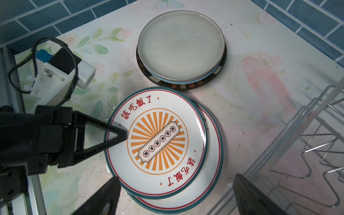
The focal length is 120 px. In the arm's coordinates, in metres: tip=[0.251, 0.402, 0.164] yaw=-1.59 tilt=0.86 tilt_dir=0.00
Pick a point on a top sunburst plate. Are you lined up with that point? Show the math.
Top sunburst plate: at (167, 119)
Where the gripper would land if it went straight down: (175, 173)
Error right in the image ≈ -0.015 m
Error up in the image ≈ 0.092 m
Image right, in the arm's axes = (cos(yaw), sin(yaw)) = (cos(-1.59), sin(-1.59)) = (-0.019, -1.000)
Image up, in the arm's axes = (-sin(yaw), cos(yaw)) = (1.000, -0.019)
Move = error right × image right + error up × image up = -0.015 × (-0.019, -1.000) + 0.092 × (1.000, -0.019) = (0.092, 0.013) m
Target = tip + move = (0.251, 0.402) + (0.092, 0.013) = (0.343, 0.415) m
Distance to move = √(0.092² + 0.013²) = 0.093 m
Lined up (within 0.02 m)? 0.093 ≥ 0.02, so no
